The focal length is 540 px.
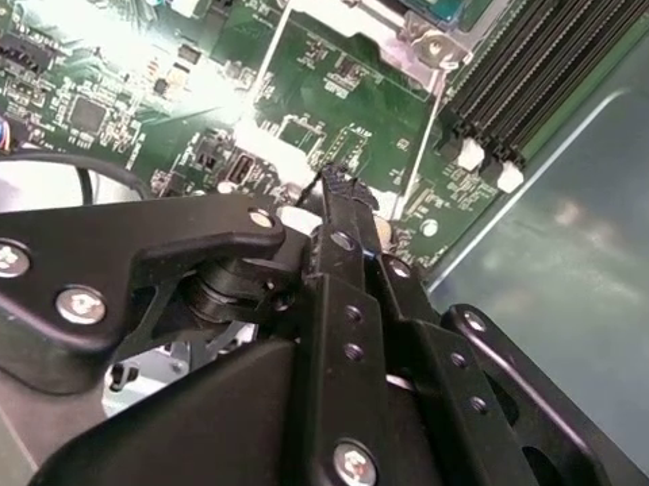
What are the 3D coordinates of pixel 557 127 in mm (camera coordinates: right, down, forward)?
(92, -46, 215)

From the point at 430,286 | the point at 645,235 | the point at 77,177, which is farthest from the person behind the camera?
the point at 430,286

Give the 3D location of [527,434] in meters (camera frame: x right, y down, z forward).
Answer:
(0.039, 0.036, 0.104)

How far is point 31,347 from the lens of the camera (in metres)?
0.06

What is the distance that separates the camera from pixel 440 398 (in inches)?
3.36

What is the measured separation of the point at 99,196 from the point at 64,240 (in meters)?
0.17

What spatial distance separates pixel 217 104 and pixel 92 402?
0.15 metres

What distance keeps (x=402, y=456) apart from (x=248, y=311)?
0.05 m

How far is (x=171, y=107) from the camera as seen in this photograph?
197mm

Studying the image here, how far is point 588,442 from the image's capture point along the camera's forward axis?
0.10 meters

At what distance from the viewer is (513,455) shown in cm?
7.9

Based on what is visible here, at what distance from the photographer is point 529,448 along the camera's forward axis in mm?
105

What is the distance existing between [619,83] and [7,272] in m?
0.21

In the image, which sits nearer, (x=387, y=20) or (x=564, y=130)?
(x=387, y=20)

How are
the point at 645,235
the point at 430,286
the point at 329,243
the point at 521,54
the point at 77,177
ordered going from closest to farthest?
the point at 329,243, the point at 645,235, the point at 521,54, the point at 77,177, the point at 430,286

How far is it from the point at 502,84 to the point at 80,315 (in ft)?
0.59

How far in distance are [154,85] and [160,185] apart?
0.04m

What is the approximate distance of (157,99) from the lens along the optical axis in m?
0.20

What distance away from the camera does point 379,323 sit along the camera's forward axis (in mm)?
95

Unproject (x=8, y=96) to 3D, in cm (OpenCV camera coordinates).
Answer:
(-11.5, -5.3, 18.8)

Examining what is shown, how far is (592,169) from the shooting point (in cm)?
19.9

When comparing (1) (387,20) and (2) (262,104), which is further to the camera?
(2) (262,104)

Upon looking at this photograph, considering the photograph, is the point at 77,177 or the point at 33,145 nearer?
the point at 33,145
